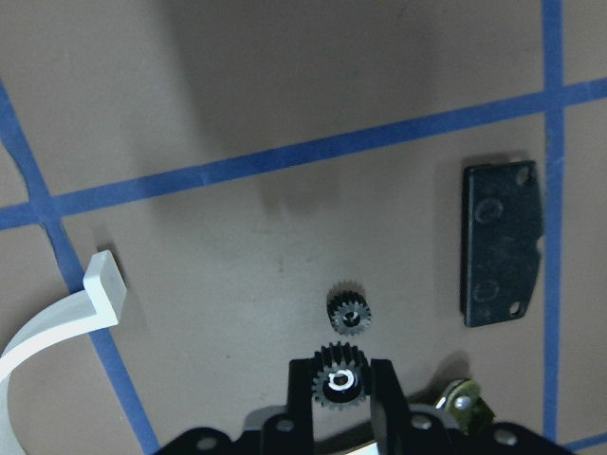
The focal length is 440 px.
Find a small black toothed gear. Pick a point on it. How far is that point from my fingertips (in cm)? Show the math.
Where the fingertips would meet: at (340, 386), depth ≈ 16.0 cm
Small black toothed gear: at (338, 381), depth ≈ 15.9 cm
Forward = object depth - fingertip depth = 15.9 - 16.0 = -0.1 cm
Right of the fingertips ≈ -0.1 cm
Down from the fingertips ≈ -0.3 cm
Distance = √(forward² + right² + down²) = √((-0.1)² + (-0.1)² + (-0.3)²) = 0.3 cm
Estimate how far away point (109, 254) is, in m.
0.200
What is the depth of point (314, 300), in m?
0.231
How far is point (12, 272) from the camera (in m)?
0.202
